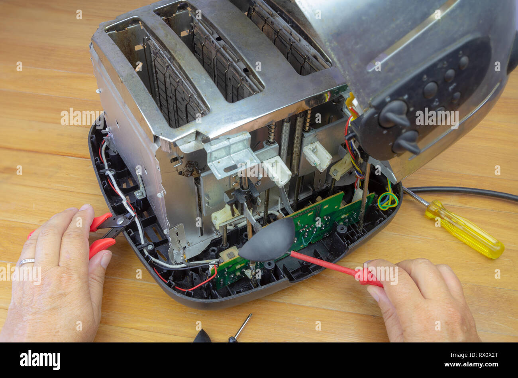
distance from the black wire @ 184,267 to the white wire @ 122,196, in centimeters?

Around 11.6cm.

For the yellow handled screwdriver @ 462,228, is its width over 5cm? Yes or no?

no

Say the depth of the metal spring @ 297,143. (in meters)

The metal spring @ 297,143 sits about 0.746m away.

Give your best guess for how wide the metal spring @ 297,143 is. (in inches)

Best guess: 0.3in.

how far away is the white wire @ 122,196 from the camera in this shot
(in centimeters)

It's 79.9cm away.

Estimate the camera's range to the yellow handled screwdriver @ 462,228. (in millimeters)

Roughly 833mm from the viewpoint.

